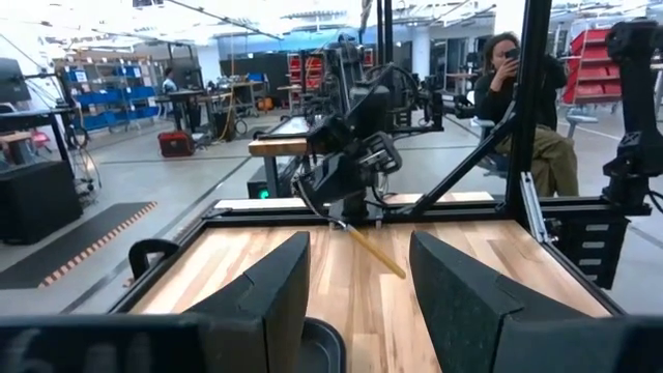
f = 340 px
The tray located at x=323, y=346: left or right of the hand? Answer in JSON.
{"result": "left"}

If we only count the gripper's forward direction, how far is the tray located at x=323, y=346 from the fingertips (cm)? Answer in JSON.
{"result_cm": 25.0}

